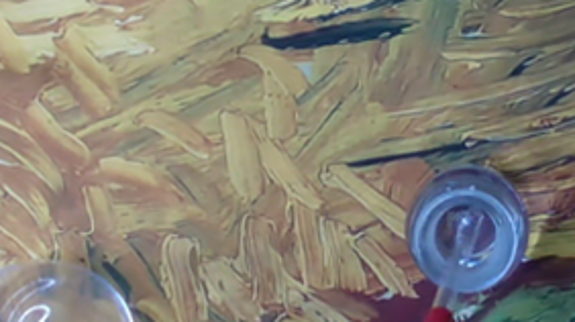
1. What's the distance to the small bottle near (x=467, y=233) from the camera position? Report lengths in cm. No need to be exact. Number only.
32
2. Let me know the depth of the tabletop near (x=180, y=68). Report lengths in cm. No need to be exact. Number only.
41
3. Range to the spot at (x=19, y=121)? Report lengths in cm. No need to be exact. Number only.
42
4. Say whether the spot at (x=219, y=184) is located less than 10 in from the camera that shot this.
nope
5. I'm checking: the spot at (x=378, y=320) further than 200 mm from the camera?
yep
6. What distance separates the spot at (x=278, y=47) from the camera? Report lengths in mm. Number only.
395
